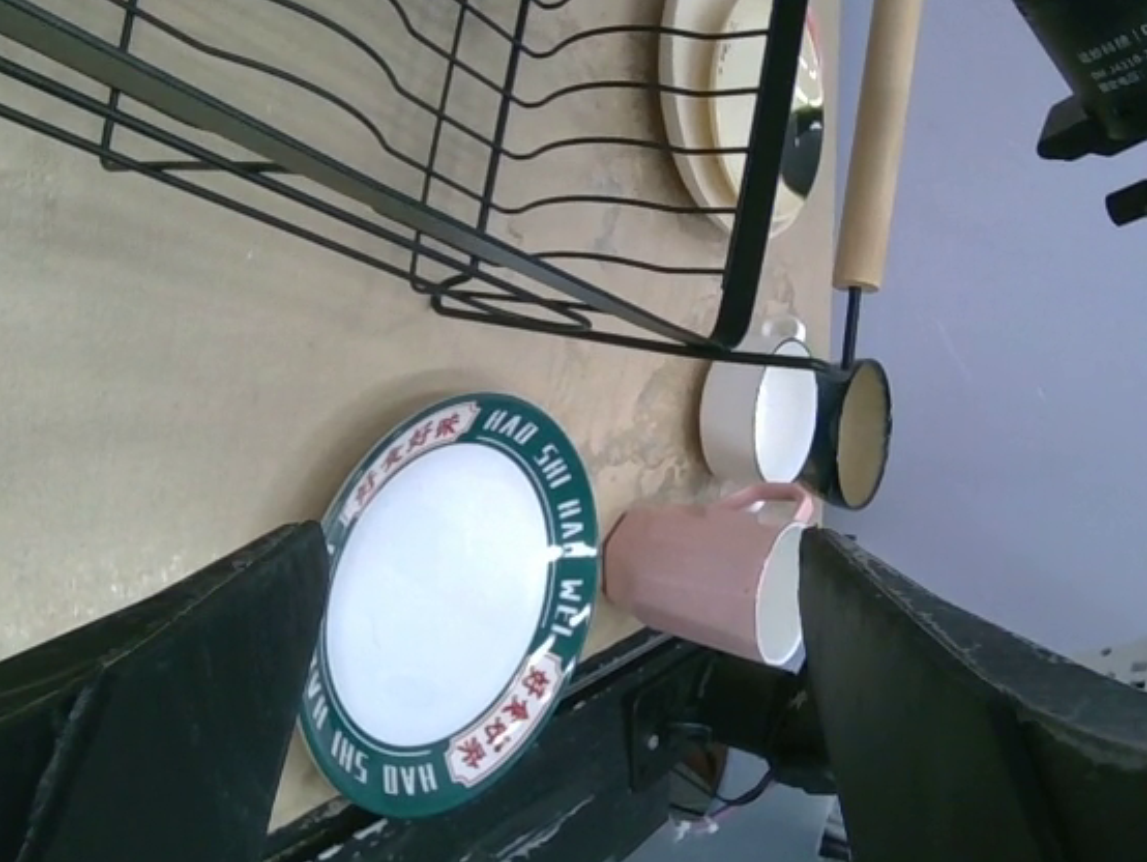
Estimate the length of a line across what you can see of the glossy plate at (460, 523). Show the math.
Physical size ≈ 19.7 cm
Edges: (428, 812), (480, 395)
Size in the image = √((480 − 428)² + (812 − 395)²) = 420 px
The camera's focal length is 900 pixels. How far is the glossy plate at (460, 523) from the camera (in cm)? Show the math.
Depth = focal length × physical size ÷ size in the image = 900 × 19.7 ÷ 420 = 42.2 cm
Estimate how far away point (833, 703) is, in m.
0.124
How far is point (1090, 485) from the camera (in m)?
0.756
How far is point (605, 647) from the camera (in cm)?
56.1
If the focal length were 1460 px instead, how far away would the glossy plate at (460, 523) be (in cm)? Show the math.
Depth = focal length × physical size ÷ size in the image = 1460 × 19.7 ÷ 420 = 68.5 cm
